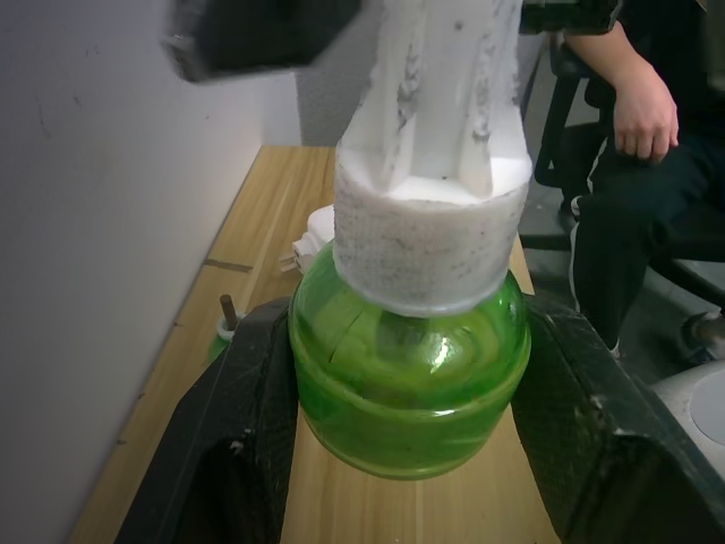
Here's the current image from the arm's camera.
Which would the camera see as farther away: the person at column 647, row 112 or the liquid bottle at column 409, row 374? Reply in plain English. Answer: That's the person.
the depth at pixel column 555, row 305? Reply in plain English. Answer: It's about 0.079 metres away.
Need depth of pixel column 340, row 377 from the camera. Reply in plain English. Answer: Pixel column 340, row 377 sits about 0.067 metres away.
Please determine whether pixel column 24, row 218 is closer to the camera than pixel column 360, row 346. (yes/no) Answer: no
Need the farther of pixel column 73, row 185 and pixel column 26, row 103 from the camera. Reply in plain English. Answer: Pixel column 73, row 185 is more distant.
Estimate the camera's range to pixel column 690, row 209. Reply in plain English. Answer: The depth is 0.842 metres.
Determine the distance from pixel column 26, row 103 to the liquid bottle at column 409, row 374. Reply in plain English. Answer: Around 0.235 metres.
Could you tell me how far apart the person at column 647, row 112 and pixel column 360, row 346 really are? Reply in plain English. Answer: I get 0.874 metres.
